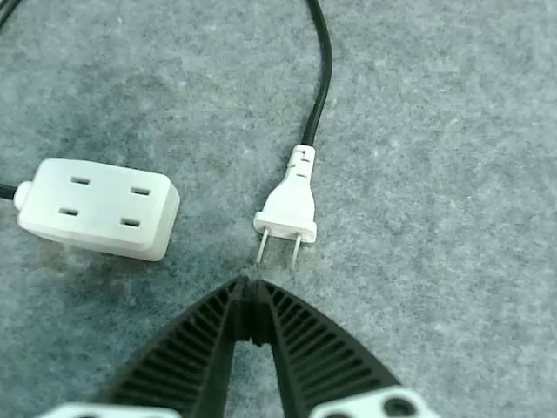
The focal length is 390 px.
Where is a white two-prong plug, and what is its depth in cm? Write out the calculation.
Position in the image: (287, 215)
Endpoints: (263, 207), (315, 206)
Apparent size = √((315 - 263)² + (207 - 206)²) = 52 px
Actual size ≈ 2.0 cm
Distance from the camera = focal length · actual size / apparent size = 390 · 2.0 / 52 = 15.0 cm
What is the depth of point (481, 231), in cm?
15.8
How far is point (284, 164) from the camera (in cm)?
16.5
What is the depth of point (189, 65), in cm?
17.8
